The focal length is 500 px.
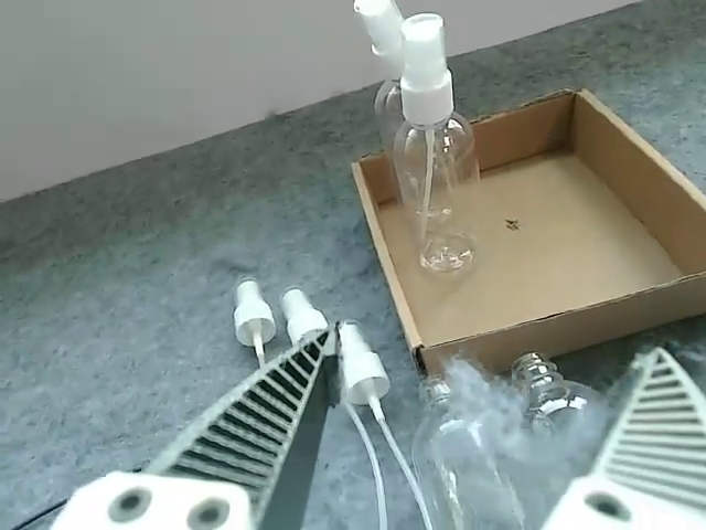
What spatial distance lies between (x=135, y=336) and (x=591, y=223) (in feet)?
0.94

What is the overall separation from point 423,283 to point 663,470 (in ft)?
0.70

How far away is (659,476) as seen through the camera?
7.5 cm

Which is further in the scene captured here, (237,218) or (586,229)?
(237,218)

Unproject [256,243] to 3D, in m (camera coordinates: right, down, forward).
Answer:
(-0.067, -0.015, 0.349)

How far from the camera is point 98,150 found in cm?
46.0

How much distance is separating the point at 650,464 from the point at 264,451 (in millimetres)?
64

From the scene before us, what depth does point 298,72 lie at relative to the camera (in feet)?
1.44

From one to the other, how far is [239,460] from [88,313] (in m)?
0.30

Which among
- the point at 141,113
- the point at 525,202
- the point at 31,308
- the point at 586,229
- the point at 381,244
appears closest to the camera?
the point at 381,244

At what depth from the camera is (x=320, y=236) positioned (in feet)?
1.11

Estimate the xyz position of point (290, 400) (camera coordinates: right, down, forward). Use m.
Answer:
(-0.013, 0.029, 0.105)

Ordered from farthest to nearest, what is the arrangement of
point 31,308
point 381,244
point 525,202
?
1. point 31,308
2. point 525,202
3. point 381,244

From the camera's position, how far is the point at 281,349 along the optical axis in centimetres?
28.3

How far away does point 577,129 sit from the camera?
0.32 meters

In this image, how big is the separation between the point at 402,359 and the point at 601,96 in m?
0.25

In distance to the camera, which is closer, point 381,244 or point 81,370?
point 381,244

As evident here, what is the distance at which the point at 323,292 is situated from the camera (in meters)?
0.30

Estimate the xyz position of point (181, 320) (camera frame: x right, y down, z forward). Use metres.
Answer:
(-0.109, 0.036, 0.319)

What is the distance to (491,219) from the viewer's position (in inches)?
12.11

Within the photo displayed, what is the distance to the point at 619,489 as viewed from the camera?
7.0 centimetres

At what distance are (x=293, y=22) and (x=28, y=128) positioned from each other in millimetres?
250

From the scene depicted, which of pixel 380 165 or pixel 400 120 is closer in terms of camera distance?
pixel 400 120
